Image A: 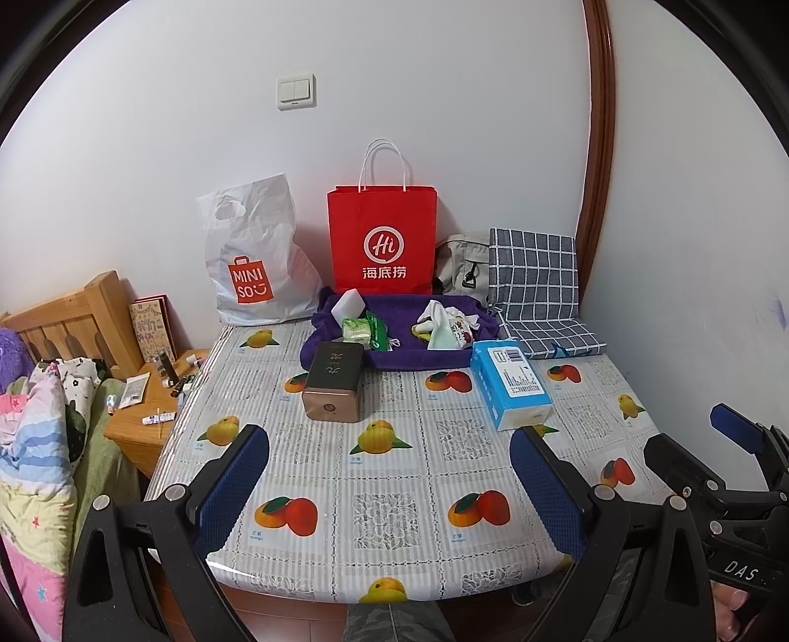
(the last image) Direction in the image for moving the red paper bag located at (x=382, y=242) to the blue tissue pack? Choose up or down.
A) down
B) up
A
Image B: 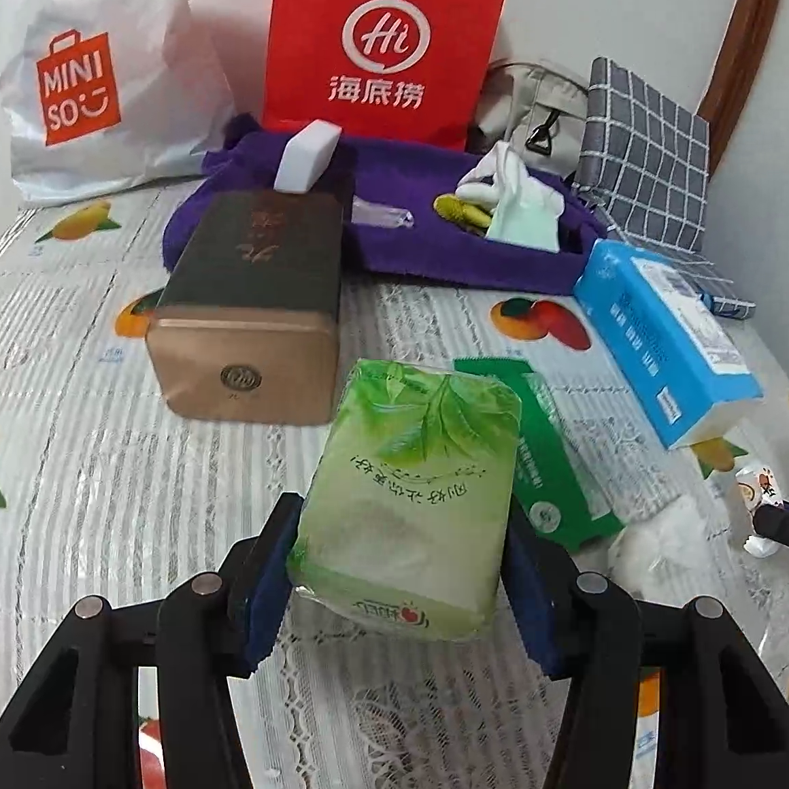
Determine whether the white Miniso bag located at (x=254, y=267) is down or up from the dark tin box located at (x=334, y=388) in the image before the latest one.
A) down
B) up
B
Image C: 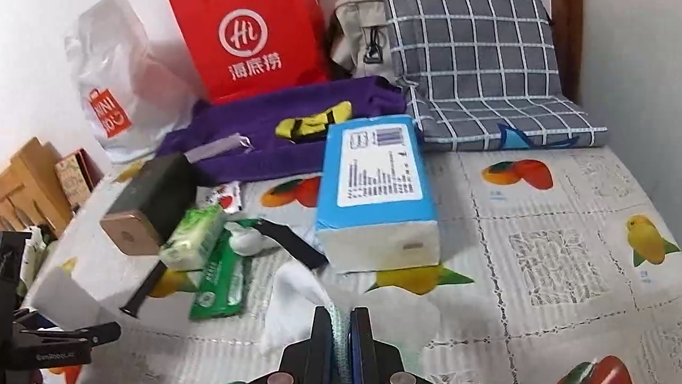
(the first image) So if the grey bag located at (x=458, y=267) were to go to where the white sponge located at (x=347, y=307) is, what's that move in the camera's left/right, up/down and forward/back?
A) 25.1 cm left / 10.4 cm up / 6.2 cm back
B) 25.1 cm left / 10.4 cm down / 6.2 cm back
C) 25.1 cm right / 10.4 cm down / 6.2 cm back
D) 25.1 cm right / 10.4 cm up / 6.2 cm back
B
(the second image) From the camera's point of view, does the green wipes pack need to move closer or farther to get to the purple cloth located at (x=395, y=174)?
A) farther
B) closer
A
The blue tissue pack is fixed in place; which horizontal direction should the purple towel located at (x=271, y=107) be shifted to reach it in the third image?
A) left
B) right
B
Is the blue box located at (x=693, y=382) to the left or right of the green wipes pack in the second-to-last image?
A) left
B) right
B
